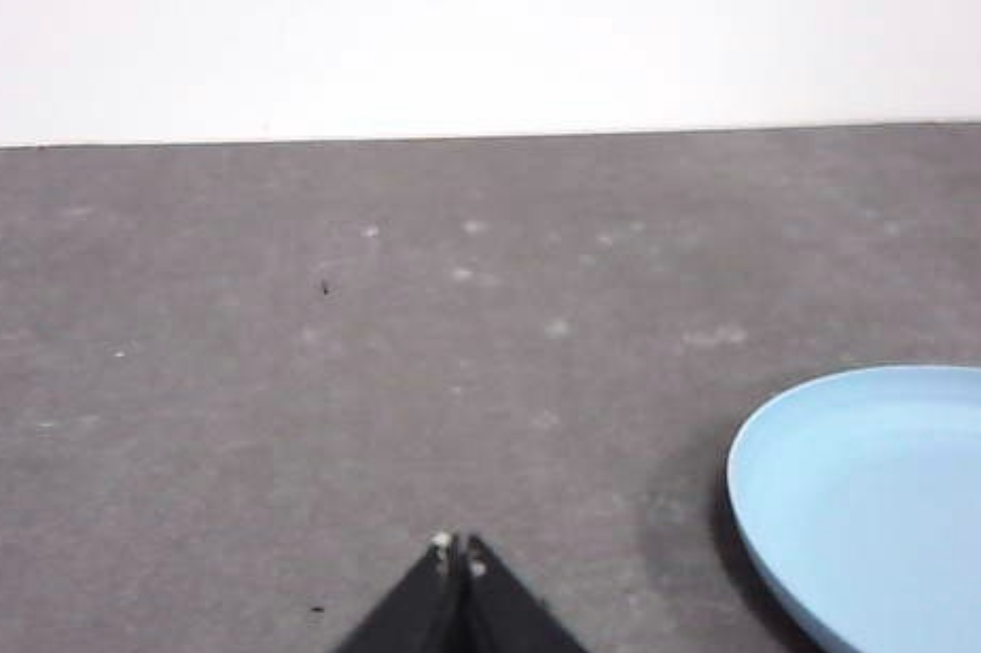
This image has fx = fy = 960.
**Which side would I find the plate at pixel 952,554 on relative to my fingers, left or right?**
right

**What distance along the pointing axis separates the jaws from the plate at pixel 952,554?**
17.1cm

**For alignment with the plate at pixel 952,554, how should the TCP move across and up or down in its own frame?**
right 16.7cm, down 10.0cm

